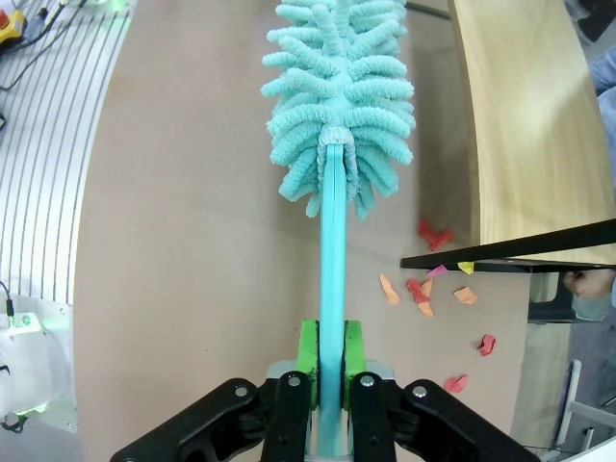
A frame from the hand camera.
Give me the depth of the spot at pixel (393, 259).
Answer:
around 35.0 centimetres
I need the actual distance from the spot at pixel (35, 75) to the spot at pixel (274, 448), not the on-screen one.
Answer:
around 65.9 centimetres
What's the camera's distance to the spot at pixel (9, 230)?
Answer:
around 40.1 centimetres
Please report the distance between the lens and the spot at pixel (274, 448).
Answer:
around 7.7 centimetres
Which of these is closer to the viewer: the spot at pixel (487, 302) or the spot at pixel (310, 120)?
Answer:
the spot at pixel (310, 120)
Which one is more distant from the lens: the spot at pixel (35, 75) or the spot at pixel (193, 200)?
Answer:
the spot at pixel (35, 75)
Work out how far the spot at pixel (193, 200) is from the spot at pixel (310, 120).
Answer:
around 22.4 centimetres
